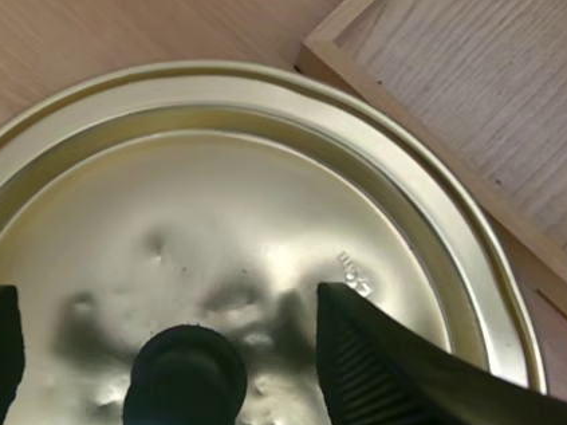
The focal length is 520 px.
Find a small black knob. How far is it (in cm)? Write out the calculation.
Position in the image: (184, 397)
Edges: (131, 382), (236, 417)
Apparent size = √((236 − 131)² + (417 − 382)²) = 111 px
Physical size ≈ 2.3 cm
Distance from the camera = focal length × physical size ÷ apparent size = 520 × 2.3 ÷ 111 = 10.8 cm
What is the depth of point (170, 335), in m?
0.120
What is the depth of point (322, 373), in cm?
11.8
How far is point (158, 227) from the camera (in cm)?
13.6
